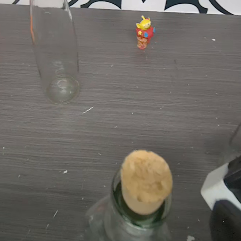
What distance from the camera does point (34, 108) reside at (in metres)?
0.45

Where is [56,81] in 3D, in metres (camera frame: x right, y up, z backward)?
(-0.116, 0.066, -0.426)

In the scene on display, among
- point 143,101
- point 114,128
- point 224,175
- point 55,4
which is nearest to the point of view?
point 224,175

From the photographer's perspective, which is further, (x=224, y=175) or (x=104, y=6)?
(x=104, y=6)

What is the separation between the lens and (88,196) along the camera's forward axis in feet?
1.25

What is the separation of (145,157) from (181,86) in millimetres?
394

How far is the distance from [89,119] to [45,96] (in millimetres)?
96

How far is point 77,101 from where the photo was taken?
47.0 centimetres

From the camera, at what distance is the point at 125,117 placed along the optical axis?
1.517ft

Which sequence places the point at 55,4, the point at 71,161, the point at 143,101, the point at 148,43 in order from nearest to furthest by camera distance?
the point at 55,4
the point at 71,161
the point at 143,101
the point at 148,43

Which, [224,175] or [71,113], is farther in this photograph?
[71,113]

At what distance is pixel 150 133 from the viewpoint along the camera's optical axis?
0.45 m

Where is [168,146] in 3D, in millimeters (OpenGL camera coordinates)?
(77, -37, -441)

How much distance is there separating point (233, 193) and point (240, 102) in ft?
1.17

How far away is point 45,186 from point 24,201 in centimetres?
3.4

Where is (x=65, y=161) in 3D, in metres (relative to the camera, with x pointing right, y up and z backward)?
(-0.092, -0.060, -0.406)

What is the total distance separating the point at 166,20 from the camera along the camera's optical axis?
638 millimetres

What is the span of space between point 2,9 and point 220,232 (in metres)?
0.71

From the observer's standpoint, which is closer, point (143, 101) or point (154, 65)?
point (143, 101)

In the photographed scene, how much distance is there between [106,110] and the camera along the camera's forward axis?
0.47 metres

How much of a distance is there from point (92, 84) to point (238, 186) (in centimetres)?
35.2

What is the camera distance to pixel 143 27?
0.52 meters

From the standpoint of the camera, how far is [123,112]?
1.533ft
